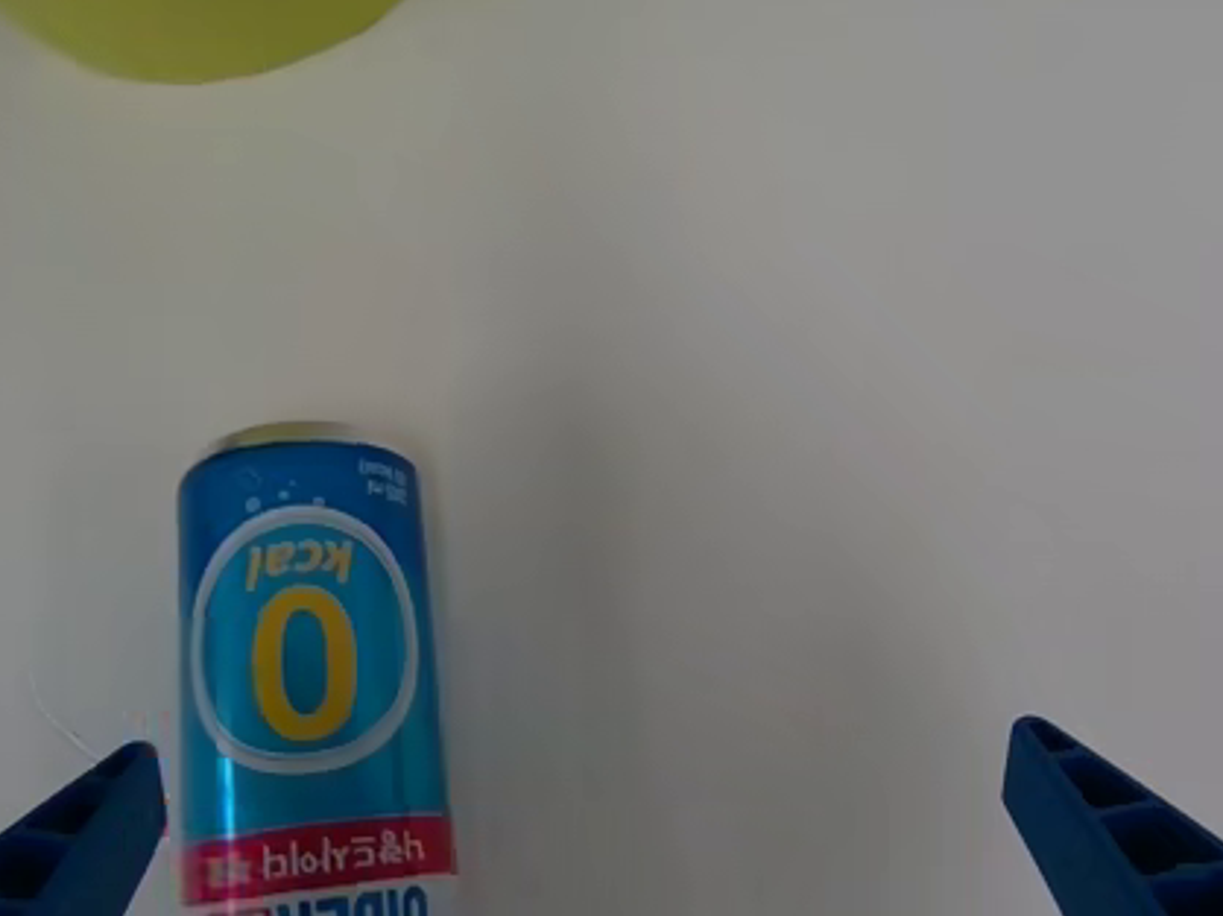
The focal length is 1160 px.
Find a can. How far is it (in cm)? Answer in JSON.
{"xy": [320, 888], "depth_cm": 20.5}
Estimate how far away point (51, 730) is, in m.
0.266
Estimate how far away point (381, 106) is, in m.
0.327
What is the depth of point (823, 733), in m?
0.263
